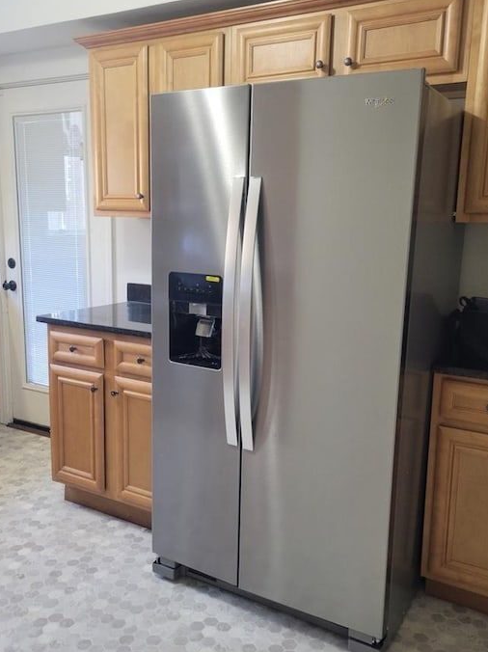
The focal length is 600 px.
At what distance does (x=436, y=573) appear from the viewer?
7.43 feet

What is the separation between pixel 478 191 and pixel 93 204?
2105 mm

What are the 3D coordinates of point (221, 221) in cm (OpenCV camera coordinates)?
(-8, -35, 204)

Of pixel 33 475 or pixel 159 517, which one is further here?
pixel 33 475

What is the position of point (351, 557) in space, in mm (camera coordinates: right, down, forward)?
(355, 766, 1963)

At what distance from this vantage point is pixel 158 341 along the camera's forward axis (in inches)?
89.0

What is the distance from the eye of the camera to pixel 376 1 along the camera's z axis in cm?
222

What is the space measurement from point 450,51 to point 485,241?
2.52 ft

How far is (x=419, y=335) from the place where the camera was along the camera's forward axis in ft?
6.44

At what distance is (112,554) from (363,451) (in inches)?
51.0

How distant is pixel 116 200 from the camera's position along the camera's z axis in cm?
297

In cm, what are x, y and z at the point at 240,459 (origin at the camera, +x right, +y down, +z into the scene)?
(-1, 47, 211)

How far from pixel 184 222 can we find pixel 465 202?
39.9 inches

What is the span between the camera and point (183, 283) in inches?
85.2

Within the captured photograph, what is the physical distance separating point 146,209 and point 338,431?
60.2 inches

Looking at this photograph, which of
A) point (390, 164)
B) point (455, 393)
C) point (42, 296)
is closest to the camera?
point (390, 164)

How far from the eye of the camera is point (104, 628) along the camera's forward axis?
6.83 ft

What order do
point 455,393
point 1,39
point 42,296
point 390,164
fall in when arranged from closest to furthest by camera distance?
1. point 390,164
2. point 455,393
3. point 1,39
4. point 42,296

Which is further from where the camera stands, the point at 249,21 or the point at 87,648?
the point at 249,21

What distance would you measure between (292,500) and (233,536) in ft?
1.00

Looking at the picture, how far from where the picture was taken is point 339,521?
1966mm

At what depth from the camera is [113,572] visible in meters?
2.42

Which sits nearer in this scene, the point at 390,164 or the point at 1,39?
the point at 390,164
